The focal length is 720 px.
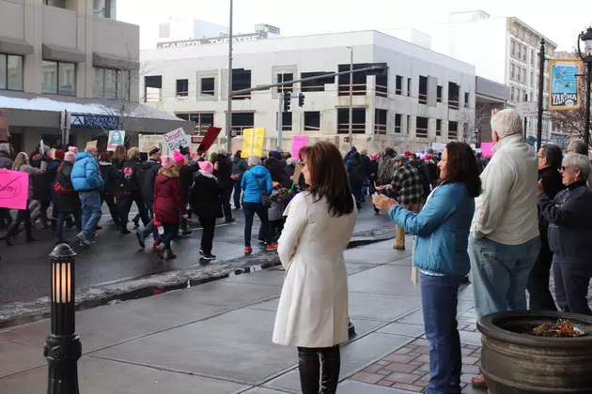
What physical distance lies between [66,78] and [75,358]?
3040cm

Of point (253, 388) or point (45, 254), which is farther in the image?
point (45, 254)

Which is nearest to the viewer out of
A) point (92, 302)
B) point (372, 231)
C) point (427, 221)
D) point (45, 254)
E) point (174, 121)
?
point (427, 221)

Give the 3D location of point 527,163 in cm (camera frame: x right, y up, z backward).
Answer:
(166, 24, -518)

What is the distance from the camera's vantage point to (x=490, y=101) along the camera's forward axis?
252ft

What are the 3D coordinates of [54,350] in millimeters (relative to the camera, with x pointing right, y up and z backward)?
(-1515, -962, -4512)

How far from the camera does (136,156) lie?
50.8 ft

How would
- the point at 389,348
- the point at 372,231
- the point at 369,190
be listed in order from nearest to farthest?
the point at 389,348 < the point at 372,231 < the point at 369,190

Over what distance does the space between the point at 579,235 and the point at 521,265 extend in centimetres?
109

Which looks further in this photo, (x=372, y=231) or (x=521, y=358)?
(x=372, y=231)

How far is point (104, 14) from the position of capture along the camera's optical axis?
34.9 m

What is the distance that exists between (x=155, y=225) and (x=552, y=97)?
11.9 metres

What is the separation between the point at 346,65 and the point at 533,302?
50.4m

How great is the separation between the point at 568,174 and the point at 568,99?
1391 cm

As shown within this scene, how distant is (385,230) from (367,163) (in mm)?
9236

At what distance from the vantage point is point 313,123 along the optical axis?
57531 millimetres

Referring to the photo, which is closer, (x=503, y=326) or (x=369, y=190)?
(x=503, y=326)

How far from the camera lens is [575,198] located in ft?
19.8

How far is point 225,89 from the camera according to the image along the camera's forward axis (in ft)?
199

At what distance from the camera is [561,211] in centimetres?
600

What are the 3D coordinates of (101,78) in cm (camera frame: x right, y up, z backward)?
(-932, 568, -3444)

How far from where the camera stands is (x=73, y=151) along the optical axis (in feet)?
47.0

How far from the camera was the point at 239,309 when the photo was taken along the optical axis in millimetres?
8266
